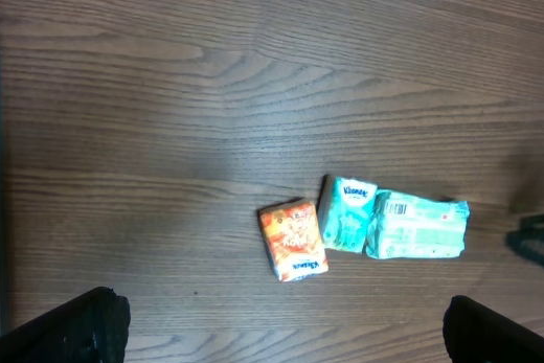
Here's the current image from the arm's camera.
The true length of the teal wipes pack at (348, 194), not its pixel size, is 7.3 cm.
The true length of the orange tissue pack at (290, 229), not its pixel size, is 7.7 cm.
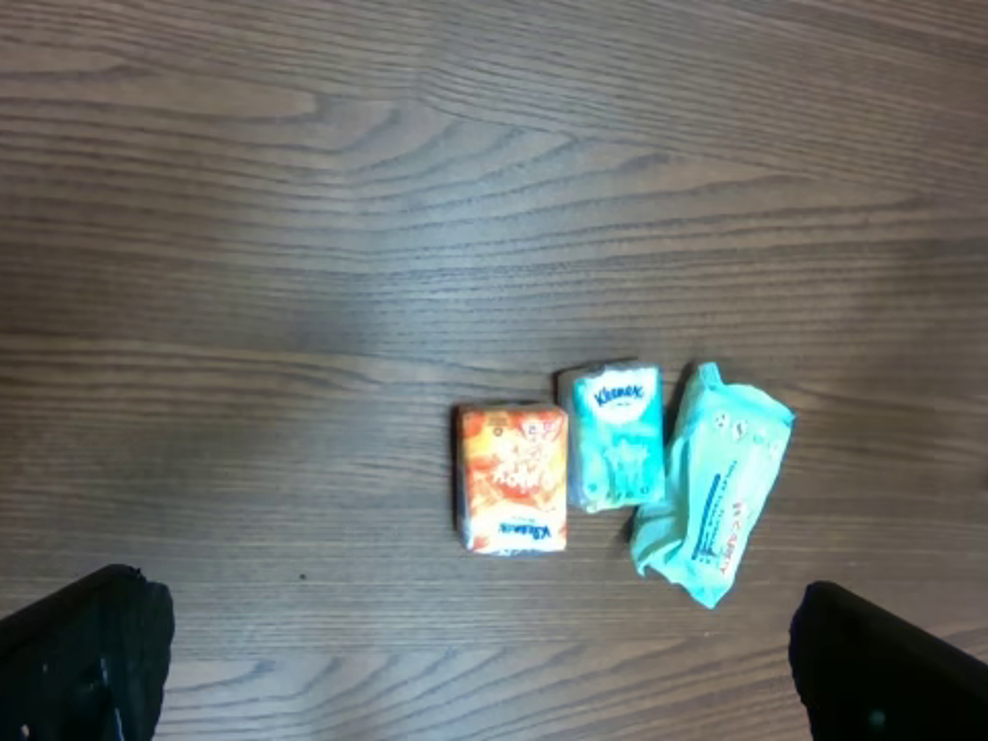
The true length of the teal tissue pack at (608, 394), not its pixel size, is 7.4 cm.
